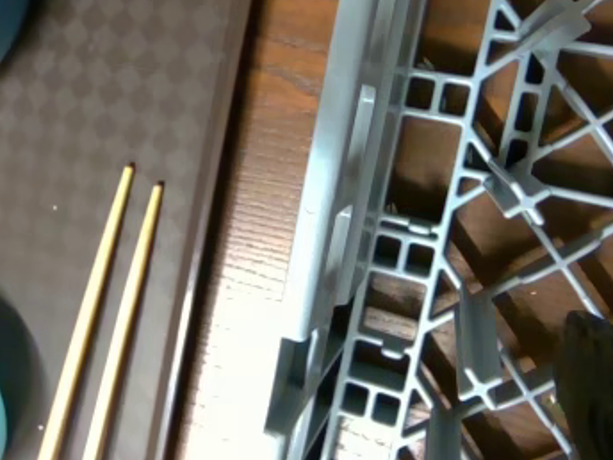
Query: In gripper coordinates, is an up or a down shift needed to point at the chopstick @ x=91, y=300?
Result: down
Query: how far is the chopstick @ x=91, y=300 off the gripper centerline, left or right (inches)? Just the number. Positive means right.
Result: -3.6
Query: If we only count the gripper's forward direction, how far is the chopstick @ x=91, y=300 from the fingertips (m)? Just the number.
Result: 0.171
